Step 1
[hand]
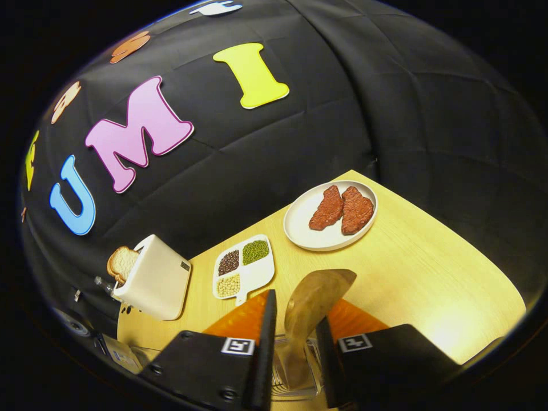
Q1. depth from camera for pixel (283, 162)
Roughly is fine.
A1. roughly 0.60 m

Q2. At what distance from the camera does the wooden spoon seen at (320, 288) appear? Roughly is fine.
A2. roughly 0.08 m

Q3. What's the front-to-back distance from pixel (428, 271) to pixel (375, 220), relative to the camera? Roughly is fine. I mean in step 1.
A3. roughly 0.13 m

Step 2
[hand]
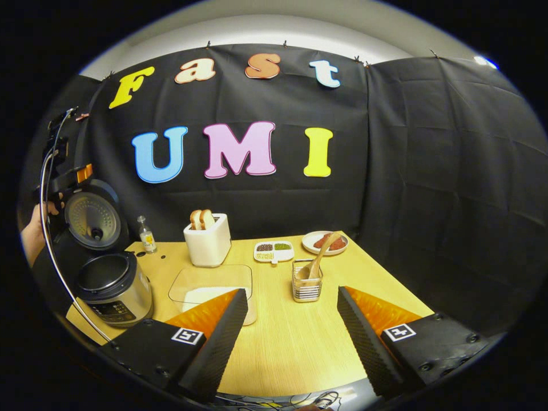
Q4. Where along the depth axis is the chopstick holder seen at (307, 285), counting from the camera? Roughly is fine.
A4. roughly 0.42 m

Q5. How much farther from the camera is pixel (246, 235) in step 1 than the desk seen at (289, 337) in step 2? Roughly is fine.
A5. 0.18 m

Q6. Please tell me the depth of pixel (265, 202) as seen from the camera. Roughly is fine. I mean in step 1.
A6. roughly 0.64 m

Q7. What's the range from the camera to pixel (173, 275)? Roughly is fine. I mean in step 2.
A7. roughly 0.55 m

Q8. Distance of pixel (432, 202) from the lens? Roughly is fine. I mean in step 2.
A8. roughly 0.71 m

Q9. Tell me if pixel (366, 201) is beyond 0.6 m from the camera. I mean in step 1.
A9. no

